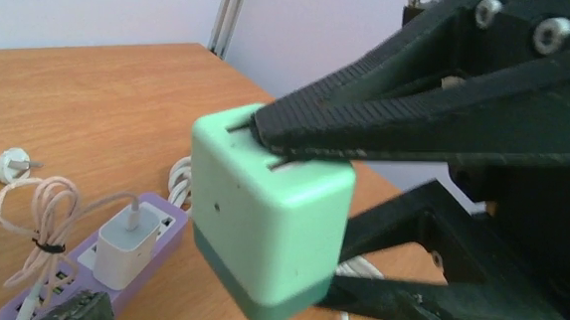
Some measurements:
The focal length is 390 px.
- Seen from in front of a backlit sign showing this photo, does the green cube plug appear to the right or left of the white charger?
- Right
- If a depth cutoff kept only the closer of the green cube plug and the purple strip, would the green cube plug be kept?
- Yes
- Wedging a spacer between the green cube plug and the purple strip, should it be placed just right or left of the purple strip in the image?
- Right
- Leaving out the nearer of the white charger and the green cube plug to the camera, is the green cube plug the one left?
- No
